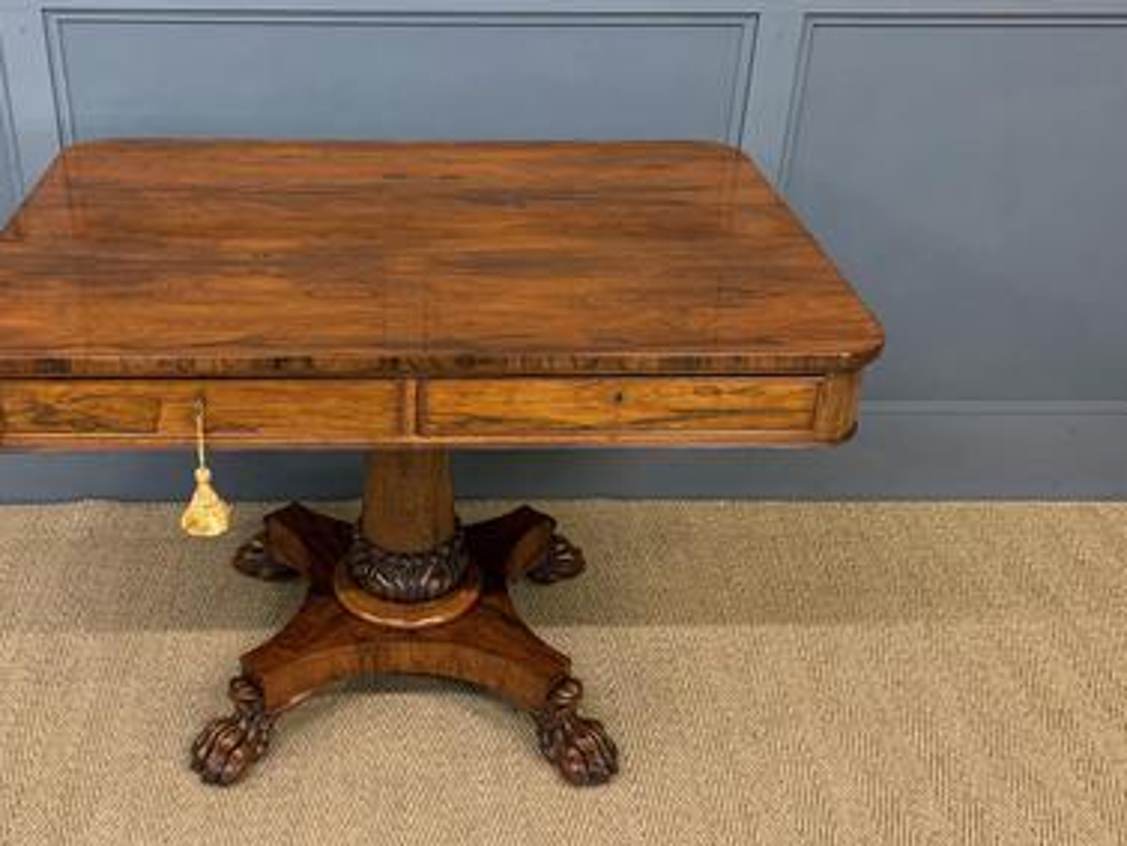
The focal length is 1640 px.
Would you mind estimating how wide the carved lion paw foot at <234, 736> is? Reply in plain English.

About 9 centimetres across.

Now determine: the key tassel or the carved lion paw foot at <234, 736>, which is farther from the camera? Reply in plain English.

The more distant is the carved lion paw foot.

Find the distance between the table drawer at <177, 411> and the camera. Reply in plain English.

It's 186 centimetres away.

Estimate the physical length of the key tassel from the picture. Reply in plain English.

About 16 centimetres, I think.

